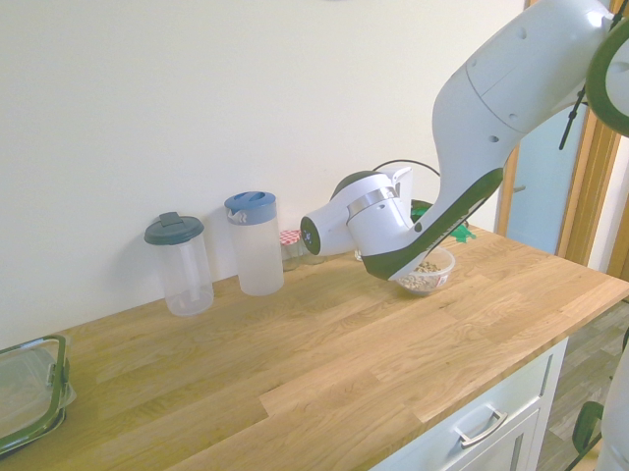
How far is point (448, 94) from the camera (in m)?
0.445
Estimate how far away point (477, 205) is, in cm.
50.3
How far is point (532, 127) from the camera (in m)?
0.426
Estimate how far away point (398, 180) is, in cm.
75.3
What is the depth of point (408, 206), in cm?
80.5
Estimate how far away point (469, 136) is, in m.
0.438
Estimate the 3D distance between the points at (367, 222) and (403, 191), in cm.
21.3
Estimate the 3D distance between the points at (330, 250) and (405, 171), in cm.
23.5
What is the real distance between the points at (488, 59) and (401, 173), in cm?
35.0
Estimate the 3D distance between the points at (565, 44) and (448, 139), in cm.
13.9
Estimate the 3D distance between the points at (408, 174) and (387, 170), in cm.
4.6
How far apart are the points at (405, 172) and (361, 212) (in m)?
0.210
